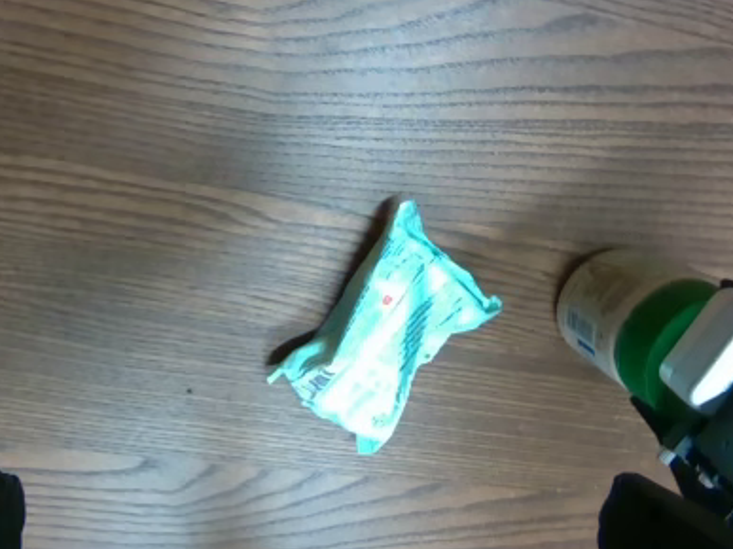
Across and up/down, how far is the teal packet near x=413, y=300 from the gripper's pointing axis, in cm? right 5.4 centimetres, down 7.4 centimetres
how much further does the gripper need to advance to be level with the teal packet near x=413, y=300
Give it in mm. approx. 206 millimetres
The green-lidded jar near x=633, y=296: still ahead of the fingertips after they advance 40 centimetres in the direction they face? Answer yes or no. no
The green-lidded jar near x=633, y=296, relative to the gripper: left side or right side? right
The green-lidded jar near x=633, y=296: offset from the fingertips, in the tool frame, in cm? right 16.1 centimetres, down 6.8 centimetres, forward 19.8 centimetres
